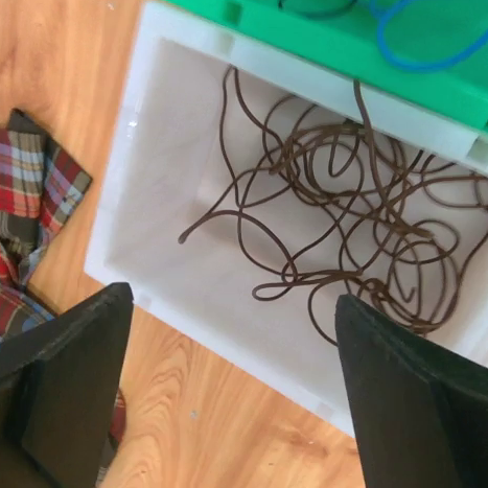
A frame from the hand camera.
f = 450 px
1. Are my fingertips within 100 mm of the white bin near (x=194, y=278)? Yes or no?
Yes
